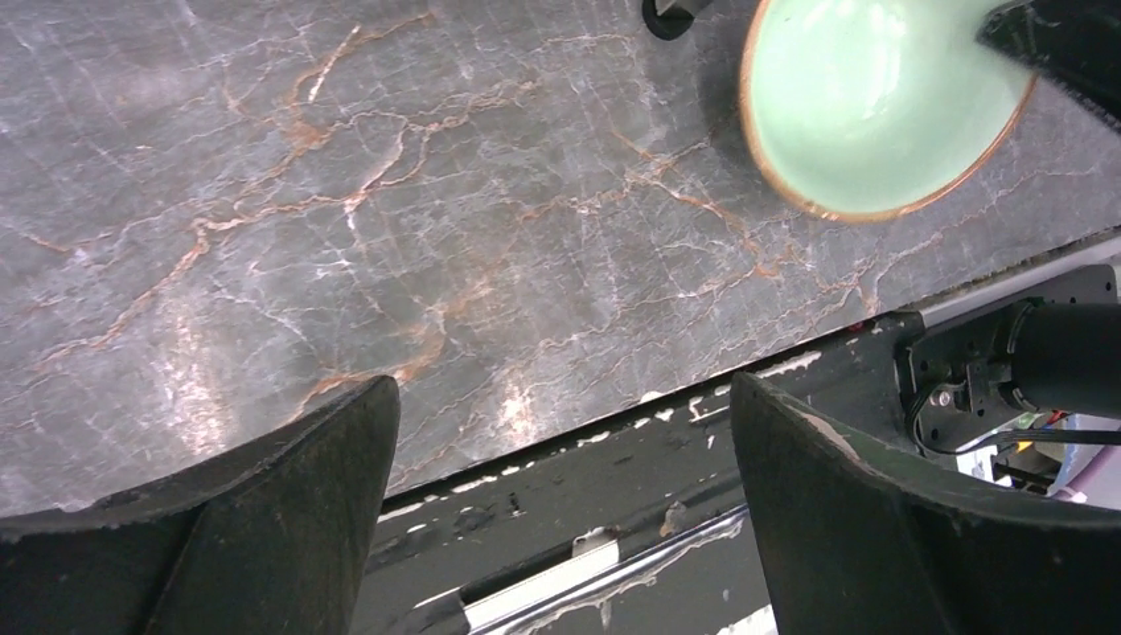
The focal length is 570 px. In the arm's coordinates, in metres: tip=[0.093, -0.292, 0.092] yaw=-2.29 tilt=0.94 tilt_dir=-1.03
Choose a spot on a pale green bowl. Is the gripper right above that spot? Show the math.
Pale green bowl: at (881, 102)
Spot straight below the gripper: (481, 365)
Offset right in the image ≈ 0.168 m
Offset up in the image ≈ 0.113 m
Image right, in the arm's axes = (cos(yaw), sin(yaw)) = (cos(-2.29), sin(-2.29)) = (-0.659, -0.752)
Image up, in the arm's axes = (-sin(yaw), cos(yaw)) = (0.752, -0.659)
Move = offset right × image right + offset up × image up = 0.168 × (-0.659, -0.752) + 0.113 × (0.752, -0.659) = (-0.026, -0.201) m
New position = tip + move = (0.093, -0.292) + (-0.026, -0.201) = (0.067, -0.493) m
Length of the move = √((-0.026)² + (-0.201)²) = 0.203 m
Lined up (within 0.02 m)? 0.203 ≥ 0.02, so no
